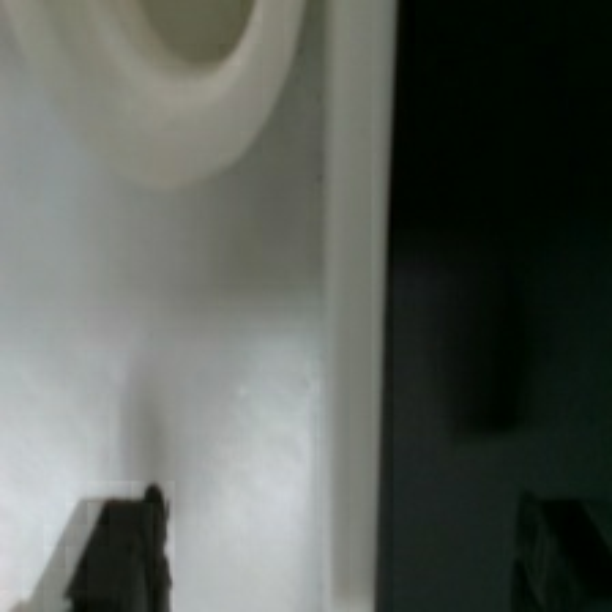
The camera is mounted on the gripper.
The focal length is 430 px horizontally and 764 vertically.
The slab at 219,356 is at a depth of 0.088m.
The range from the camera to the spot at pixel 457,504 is 0.086m.
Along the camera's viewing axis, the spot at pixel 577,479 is 0.086m out.
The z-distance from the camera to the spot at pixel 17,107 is 0.075m.
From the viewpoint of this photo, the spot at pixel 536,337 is 0.079m away.
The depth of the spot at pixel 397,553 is 0.087m.
